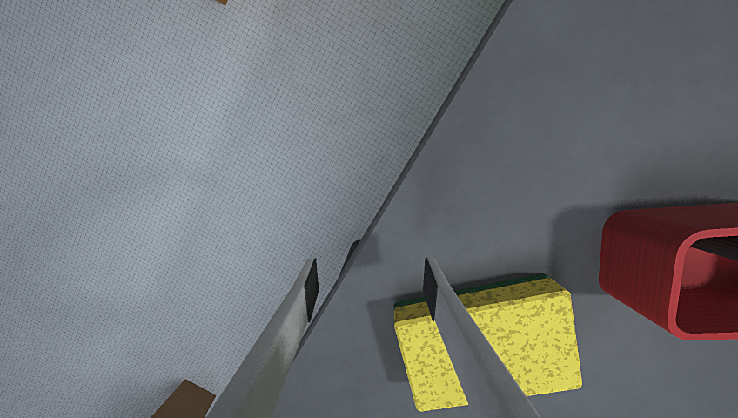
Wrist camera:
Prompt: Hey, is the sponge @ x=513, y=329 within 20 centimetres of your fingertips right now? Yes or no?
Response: yes

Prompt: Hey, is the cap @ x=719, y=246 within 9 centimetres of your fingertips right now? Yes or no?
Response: no

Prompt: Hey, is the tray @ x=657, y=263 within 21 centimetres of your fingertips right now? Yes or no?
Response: yes

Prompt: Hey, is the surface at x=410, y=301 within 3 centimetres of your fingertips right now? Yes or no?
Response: no

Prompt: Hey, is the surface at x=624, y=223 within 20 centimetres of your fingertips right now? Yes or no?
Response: yes

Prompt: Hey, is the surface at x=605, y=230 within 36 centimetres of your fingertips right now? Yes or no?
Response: yes

